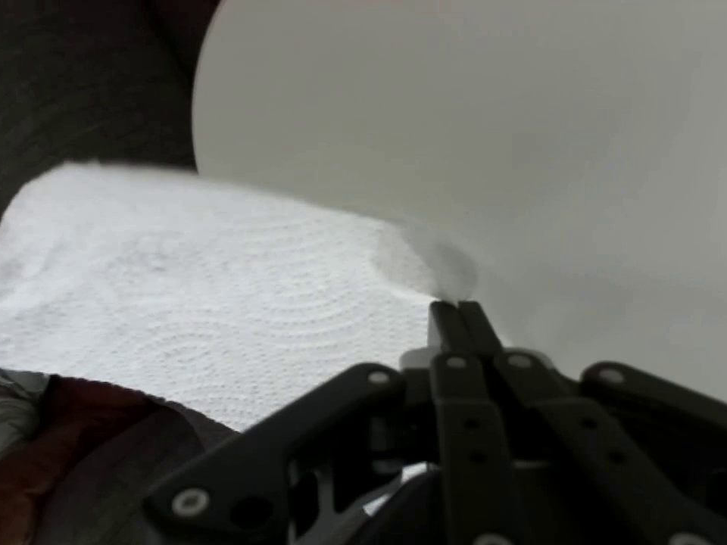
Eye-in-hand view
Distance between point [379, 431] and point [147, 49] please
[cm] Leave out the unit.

65.9

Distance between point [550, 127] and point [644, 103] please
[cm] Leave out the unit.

2.5

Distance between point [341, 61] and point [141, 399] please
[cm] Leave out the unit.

78.2

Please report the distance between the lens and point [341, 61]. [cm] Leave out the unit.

18.3

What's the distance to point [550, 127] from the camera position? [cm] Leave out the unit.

16.9

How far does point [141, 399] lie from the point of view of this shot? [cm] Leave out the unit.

84.1

